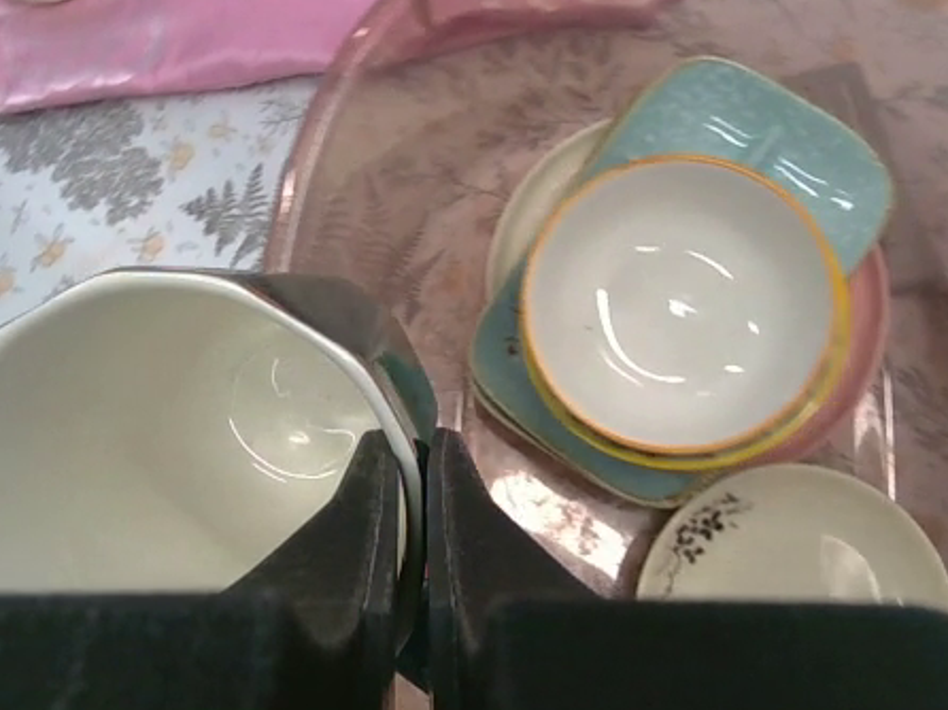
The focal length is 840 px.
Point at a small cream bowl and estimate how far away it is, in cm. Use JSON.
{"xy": [798, 564], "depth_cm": 40.6}
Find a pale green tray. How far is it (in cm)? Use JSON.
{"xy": [776, 132], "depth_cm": 42.4}
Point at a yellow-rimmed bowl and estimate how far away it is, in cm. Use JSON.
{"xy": [681, 302], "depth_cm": 32.0}
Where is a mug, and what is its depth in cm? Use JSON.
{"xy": [128, 441], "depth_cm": 16.5}
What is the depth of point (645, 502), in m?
0.395
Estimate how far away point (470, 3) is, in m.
0.358
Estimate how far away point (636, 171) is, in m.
0.315
